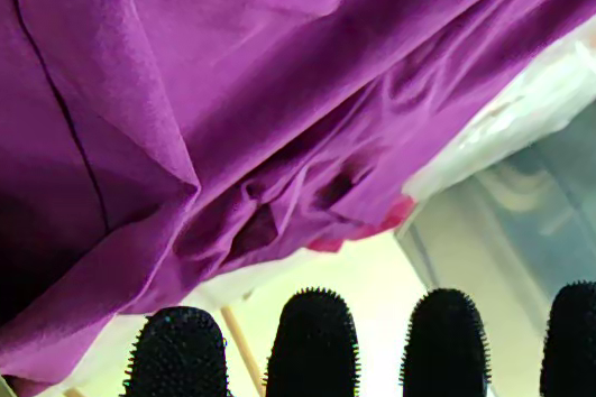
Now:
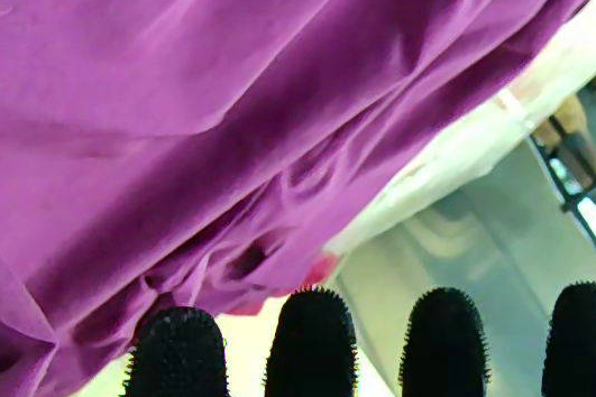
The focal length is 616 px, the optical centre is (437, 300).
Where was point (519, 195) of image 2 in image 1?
[594, 152]
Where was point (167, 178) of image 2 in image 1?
[282, 68]
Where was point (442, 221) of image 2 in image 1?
[516, 175]
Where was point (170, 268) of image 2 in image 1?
[271, 177]
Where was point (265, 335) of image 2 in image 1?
[340, 279]
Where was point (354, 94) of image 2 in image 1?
out of view
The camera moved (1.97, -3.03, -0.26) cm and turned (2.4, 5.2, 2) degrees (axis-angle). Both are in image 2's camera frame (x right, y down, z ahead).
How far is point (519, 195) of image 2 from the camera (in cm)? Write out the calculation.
In image 1: (594, 152)
Lens distortion: small
Without the rotation = (594, 152) rotated by (-2.4, -5.2, -2) degrees = (530, 177)
Shift in y = 177 - 195 = -18 px
Pixels from centre = 177 - 300 = -123 px
Depth = (focal length × move down - pixels from centre × move ahead) / shift = (616 × (-3.03) - (-123) × (-0.26)) / (-18) = (-1866.48 - 31.98) / (-18) = -1898.46 / (-18) = 105.5 cm
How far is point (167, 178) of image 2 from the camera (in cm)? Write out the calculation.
In image 1: (282, 68)
Lens distortion: small
Without the rotation = (282, 68) rotated by (-2.4, -5.2, -2) degrees = (216, 98)
Shift in y = 98 - 178 = -80 px
Pixels from centre = 98 - 300 = -202 px
Depth = (focal length × move down - pixels from centre × move ahead) / shift = (616 × (-3.03) - (-202) × (-0.26)) / (-80) = (-1866.48 - 52.52) / (-80) = -1919 / (-80) = 24.0 cm
